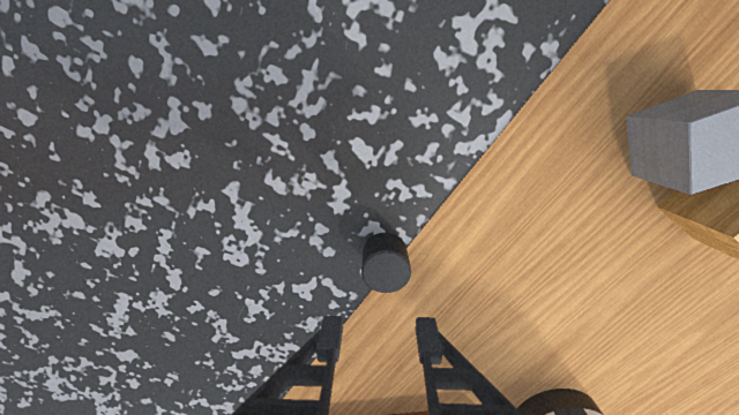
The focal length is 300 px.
<question>Tell me the distance from the camera to the cube seen at <687, 141>. Use mm. Digits only.</question>
<answer>125</answer>
<question>camera to point <565, 376> distance pls
Use mm. Digits only.</question>
<answer>217</answer>
<question>Which one is more in the foreground, point <505, 208> or point <204, 37>?</question>
<answer>point <204, 37></answer>
<question>How far is the cylinder seen at <386, 263> from me, looking through this camera? Use mm. Digits only.</question>
<answer>158</answer>
